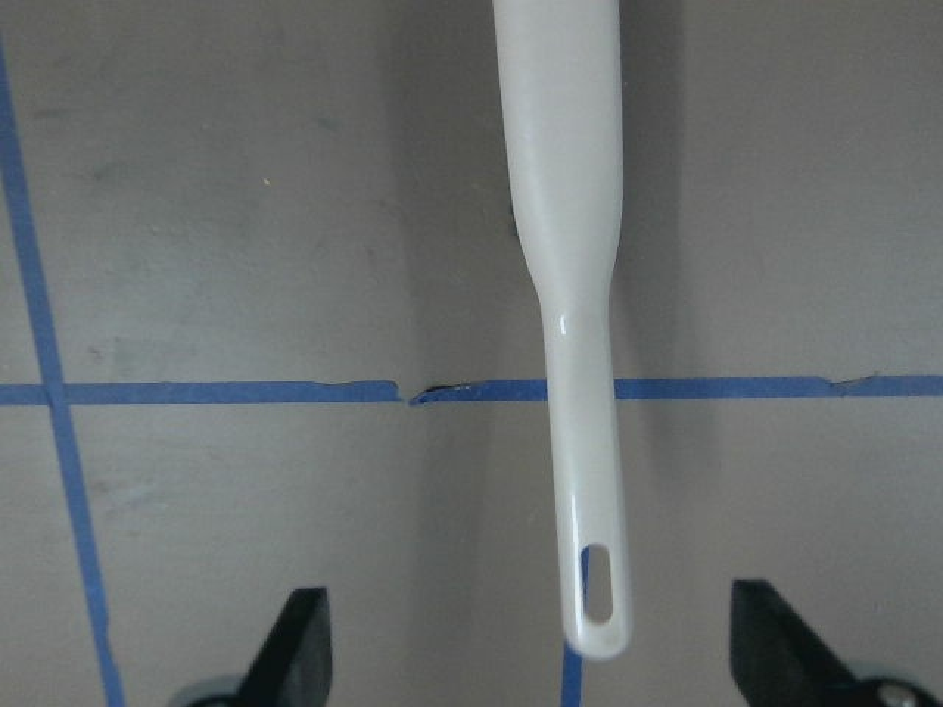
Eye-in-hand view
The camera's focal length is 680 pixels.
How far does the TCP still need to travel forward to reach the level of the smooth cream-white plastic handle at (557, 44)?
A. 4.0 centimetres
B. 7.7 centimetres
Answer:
B.
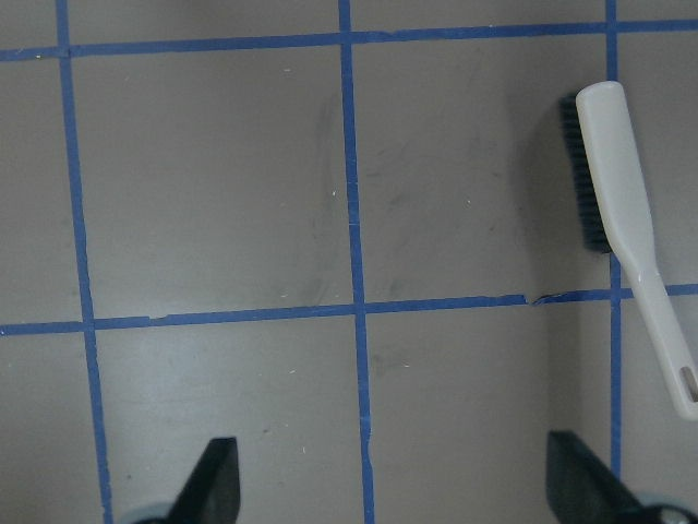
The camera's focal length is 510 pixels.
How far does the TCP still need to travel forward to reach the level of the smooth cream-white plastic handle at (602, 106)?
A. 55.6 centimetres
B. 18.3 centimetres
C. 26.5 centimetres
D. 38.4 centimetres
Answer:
C.
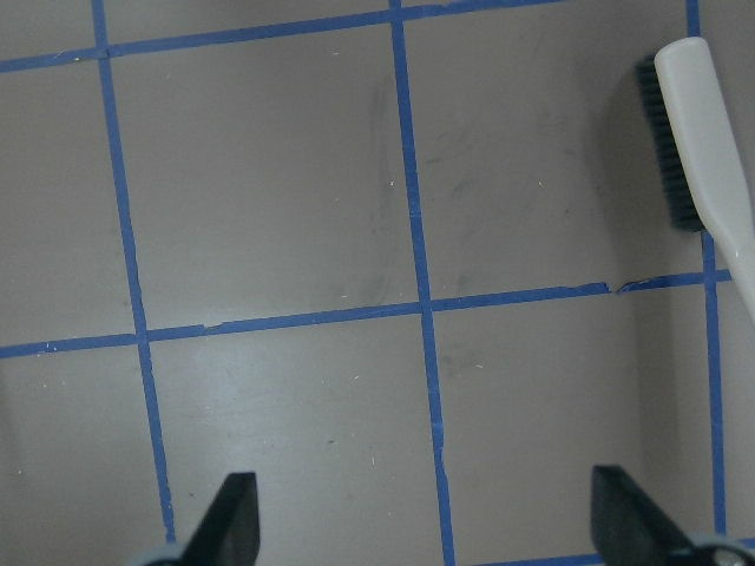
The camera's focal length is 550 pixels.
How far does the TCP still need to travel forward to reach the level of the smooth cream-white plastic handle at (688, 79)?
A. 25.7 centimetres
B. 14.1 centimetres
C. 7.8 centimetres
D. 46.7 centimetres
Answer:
A.
